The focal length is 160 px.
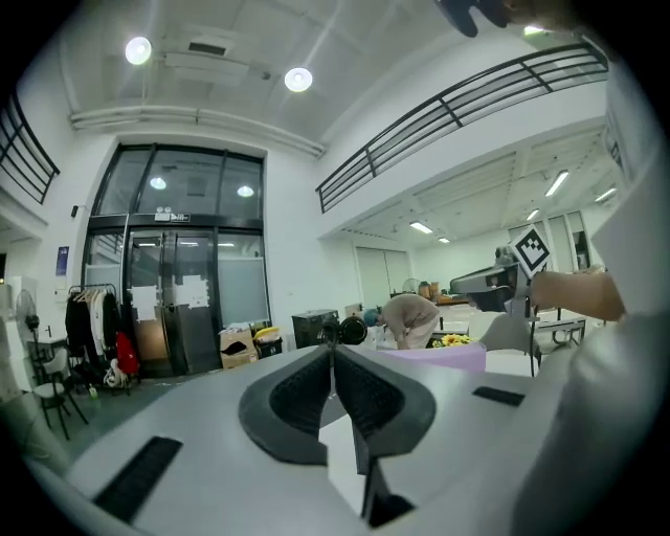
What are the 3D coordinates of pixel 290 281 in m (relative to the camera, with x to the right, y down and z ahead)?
(-0.742, 0.239, 2.921)

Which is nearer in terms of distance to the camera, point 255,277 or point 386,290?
point 255,277

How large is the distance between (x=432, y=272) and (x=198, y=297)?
289.96 inches

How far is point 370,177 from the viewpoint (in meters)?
2.520

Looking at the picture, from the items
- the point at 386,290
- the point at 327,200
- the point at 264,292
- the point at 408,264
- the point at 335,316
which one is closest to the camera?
the point at 335,316

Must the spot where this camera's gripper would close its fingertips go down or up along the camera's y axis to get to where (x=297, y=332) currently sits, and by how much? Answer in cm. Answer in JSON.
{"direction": "down", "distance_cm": 94.0}

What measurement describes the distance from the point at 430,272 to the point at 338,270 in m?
4.524

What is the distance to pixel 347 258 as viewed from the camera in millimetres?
3909

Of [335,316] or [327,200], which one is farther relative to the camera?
[327,200]

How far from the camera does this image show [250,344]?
2.067 m

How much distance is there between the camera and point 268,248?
2.773m

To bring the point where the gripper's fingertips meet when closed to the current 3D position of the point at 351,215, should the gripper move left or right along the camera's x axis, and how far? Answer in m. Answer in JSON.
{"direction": "right", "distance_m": 0.368}

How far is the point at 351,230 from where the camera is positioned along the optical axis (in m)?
4.041

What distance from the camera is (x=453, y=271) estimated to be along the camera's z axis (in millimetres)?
5159

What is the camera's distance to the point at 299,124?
2.867 metres

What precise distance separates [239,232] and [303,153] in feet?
8.832

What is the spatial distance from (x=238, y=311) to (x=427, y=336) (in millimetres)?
2886

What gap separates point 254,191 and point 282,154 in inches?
45.84

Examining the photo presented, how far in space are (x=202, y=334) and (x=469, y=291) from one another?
3148mm

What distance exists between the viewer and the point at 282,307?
9.003 ft

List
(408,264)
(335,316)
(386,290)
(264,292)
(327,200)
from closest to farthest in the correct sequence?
(335,316)
(264,292)
(327,200)
(386,290)
(408,264)

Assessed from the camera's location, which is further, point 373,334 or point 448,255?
point 448,255

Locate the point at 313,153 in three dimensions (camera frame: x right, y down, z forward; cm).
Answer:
(-43.0, -304.6, 362.8)

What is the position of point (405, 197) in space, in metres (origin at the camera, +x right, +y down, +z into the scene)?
(1.110, -1.044, 2.074)

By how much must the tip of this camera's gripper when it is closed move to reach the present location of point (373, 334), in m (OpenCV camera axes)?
(0.774, 1.143, 2.570)

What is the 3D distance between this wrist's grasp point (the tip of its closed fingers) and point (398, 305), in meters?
1.607

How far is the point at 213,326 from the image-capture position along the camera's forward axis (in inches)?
86.39
